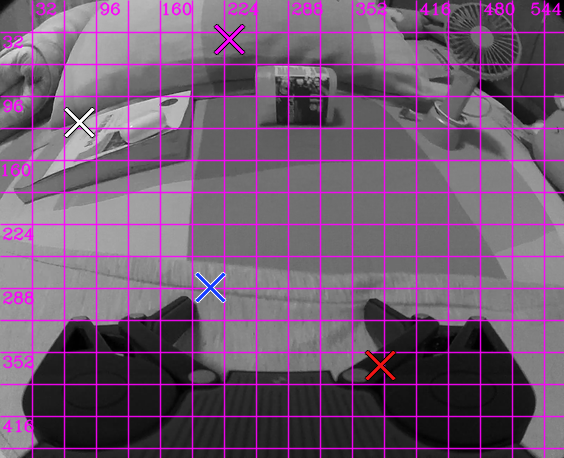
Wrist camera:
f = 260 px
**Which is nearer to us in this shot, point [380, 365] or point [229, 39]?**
point [380, 365]

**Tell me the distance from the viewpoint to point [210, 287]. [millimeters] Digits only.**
149

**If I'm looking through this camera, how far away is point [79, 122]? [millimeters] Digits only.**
298

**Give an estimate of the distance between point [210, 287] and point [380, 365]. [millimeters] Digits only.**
109

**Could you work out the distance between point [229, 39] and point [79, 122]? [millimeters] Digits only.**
264

